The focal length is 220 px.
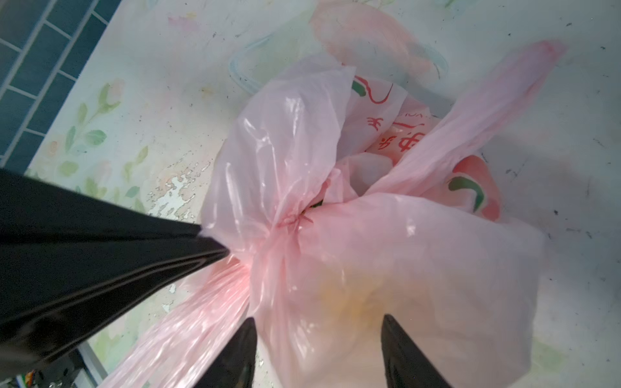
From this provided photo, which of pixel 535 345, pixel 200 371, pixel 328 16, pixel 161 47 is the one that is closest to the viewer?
pixel 535 345

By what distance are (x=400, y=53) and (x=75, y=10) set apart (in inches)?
23.13

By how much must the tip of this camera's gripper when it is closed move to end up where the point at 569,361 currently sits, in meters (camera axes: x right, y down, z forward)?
(0.204, 0.069, 0.079)

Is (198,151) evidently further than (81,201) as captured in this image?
Yes

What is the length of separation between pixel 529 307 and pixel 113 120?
23.06 inches

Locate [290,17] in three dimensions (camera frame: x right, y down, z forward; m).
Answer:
(-0.033, -0.230, 0.291)

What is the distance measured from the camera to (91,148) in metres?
0.364

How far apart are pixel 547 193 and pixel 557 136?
49 millimetres

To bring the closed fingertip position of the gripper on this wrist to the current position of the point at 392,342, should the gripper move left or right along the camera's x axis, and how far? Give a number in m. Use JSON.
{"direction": "right", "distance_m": 0.029}

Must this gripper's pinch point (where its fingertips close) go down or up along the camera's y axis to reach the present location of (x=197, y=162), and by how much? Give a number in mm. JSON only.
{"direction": "up", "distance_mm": 101}

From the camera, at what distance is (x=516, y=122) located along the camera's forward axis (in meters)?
0.204

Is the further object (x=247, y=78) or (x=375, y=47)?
(x=247, y=78)

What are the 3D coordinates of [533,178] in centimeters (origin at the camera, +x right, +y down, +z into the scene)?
(19.5, -2.0, 19.5)

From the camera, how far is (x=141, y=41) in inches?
14.44

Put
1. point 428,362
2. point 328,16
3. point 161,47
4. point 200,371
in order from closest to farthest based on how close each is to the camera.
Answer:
point 428,362 → point 200,371 → point 328,16 → point 161,47

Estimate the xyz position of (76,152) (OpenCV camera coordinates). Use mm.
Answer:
(-408, -80, 372)

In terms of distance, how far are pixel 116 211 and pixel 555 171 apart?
306 millimetres

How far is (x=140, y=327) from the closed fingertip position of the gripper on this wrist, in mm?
321

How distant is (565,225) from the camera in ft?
0.605

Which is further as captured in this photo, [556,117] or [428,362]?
[556,117]

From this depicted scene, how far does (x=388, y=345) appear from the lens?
81mm

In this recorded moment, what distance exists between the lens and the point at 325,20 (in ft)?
0.906

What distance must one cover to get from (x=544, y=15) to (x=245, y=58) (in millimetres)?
331

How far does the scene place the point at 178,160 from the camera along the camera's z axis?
311mm

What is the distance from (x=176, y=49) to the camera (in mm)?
343

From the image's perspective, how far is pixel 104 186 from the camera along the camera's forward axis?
343 mm

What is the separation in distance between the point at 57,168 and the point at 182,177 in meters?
0.277
